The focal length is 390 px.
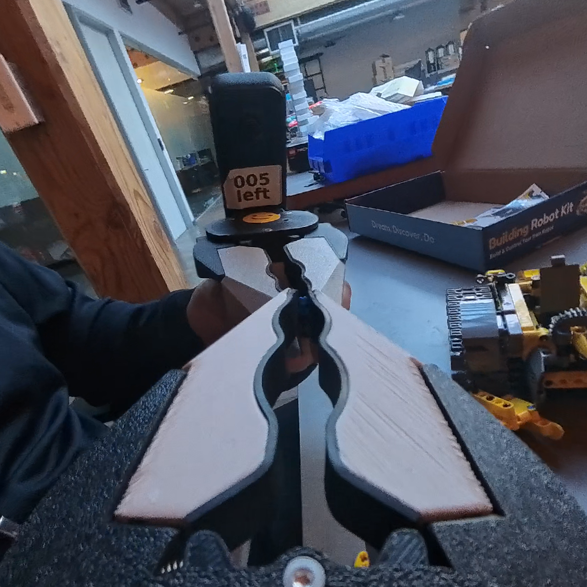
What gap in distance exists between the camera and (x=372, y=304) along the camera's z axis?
47.8 cm

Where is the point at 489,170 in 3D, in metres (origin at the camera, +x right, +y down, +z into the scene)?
(0.346, -0.205, 0.683)

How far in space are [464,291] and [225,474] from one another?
0.326 meters

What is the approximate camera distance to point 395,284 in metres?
0.509

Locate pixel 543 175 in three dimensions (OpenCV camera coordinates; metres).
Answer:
(0.385, -0.171, 0.592)

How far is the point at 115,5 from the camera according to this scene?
4.843 m

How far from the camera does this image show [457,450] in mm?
71

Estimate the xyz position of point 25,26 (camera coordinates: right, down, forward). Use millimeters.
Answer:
(-495, -489, 806)

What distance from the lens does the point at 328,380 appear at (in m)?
0.103

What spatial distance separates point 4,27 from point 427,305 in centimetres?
93.2

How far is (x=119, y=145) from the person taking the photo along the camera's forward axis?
1.011 metres

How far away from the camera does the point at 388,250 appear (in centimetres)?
62.8

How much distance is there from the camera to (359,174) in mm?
844

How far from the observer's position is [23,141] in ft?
2.870
